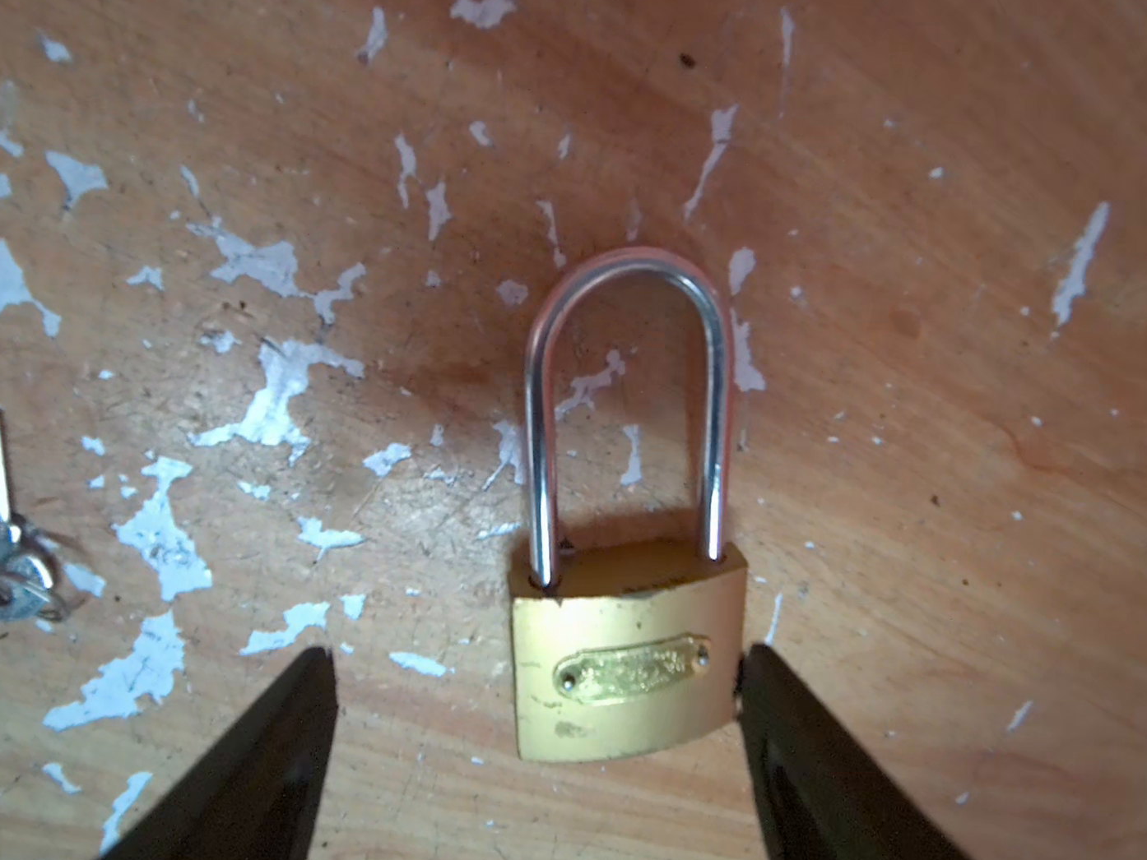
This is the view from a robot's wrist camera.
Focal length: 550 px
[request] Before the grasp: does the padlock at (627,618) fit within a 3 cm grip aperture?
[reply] no
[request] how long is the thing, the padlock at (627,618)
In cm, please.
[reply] 11.4 cm
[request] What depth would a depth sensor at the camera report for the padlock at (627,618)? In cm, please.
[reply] 12.5 cm
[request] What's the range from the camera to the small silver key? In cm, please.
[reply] 11.6 cm
